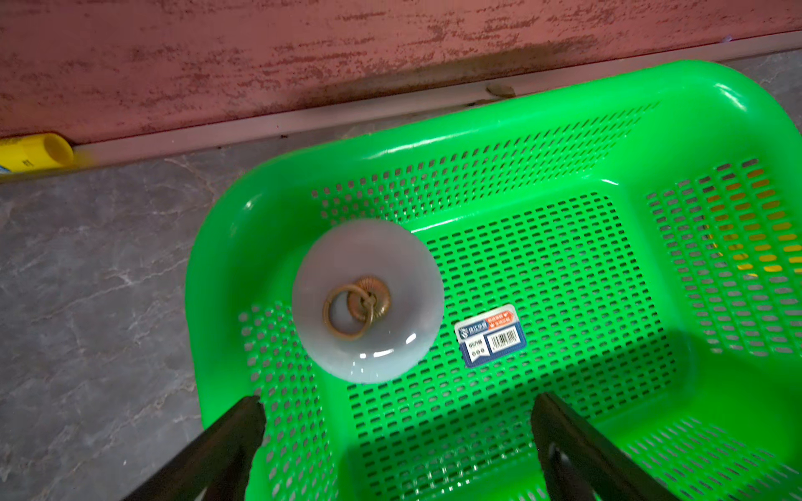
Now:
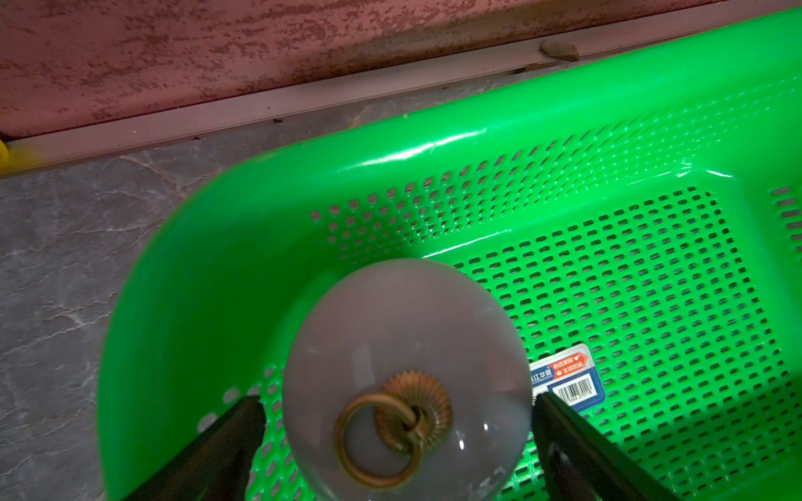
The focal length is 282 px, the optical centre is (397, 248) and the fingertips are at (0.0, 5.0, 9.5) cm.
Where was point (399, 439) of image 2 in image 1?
[360, 313]
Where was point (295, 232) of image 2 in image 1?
[301, 204]
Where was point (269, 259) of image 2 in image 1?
[283, 221]
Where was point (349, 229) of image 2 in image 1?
[336, 207]
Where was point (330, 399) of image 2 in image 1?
[322, 292]
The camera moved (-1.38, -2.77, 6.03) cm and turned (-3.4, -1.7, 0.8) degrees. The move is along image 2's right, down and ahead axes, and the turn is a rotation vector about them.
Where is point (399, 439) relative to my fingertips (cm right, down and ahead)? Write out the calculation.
Same point in image 1: (360, 313)
Lens distortion: small
Without the rotation = (360, 313) rotated by (3.4, 1.7, -0.8) degrees = (370, 296)
Disparity in y = 296 - 439 = -143 px
Pixels from centre = 296 - 248 = 48 px
Depth = (focal length * move down - pixels from centre * move ahead) / disparity = (282 * (-2.77) - 48 * 6.03) / (-143) = (-781.14 - 289.44) / (-143) = -1070.58 / (-143) = 7.5 cm
Right of the camera ~ 0.1 cm
Down from the camera ~ 4.7 cm
From the fingertips = (right, down, depth) - fingertips = (0.1, 4.7, 7.5) - (0.0, 5.0, 9.5) = (0.1, -0.3, -2.0) cm
Between the fingers? maybe
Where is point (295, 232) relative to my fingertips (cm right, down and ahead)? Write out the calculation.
Same point in image 1: (301, 204)
Lens distortion: small, but non-square pixels can throw off triangulation
Estimated depth ~ 10.5 cm
Right of the camera = (x - centre x) * depth / focal length = (295 - 397) * 10.5 / 282 = -3.8 cm
Down from the camera = (y - centre y) * depth / focal length = (232 - 248) * 10.5 / 282 = -0.6 cm
From the fingertips = (right, down, depth) - fingertips = (-3.8, -0.6, 10.5) - (0.0, 5.0, 9.5) = (-3.8, -5.6, 1.0) cm
Between the fingers? no
